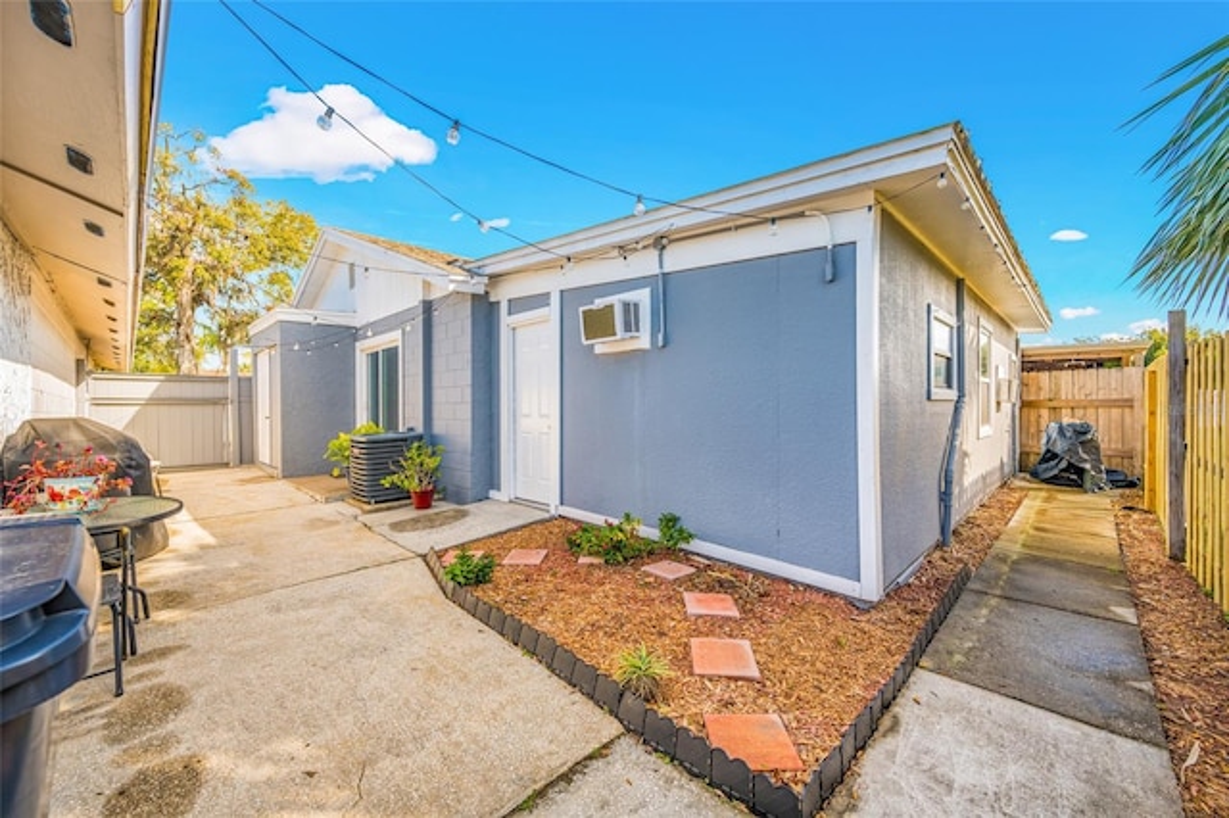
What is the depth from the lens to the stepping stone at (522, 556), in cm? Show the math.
Edge pixels: (504, 557), (545, 557)
True size across the line of sight: about 34.2 cm
Apparent size = 545 - 504 = 41 px
Focal length: about 500 px
Distance = focal length * true size / apparent size = 500 * 34.2 / 41 = 417.1 cm
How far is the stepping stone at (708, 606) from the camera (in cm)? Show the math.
Edge pixels: (683, 603), (736, 606)
True size across the line of sight: about 34.9 cm
Apparent size = sqrt((736 - 683)^2 + (606 - 603)^2) = 53 px
Distance = focal length * true size / apparent size = 500 * 34.9 / 53 = 329.2 cm
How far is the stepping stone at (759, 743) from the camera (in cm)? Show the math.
Edge pixels: (704, 716), (803, 768)
True size across the line of sight: about 44.3 cm
Apparent size = sqrt((803 - 704)^2 + (768 - 716)^2) = 112 px
Distance = focal length * true size / apparent size = 500 * 44.3 / 112 = 197.8 cm
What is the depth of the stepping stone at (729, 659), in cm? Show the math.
Edge pixels: (690, 657), (756, 660)
True size across the line of sight: about 34.4 cm
Apparent size = sqrt((756 - 690)^2 + (660 - 657)^2) = 66 px
Distance = focal length * true size / apparent size = 500 * 34.4 / 66 = 260.6 cm
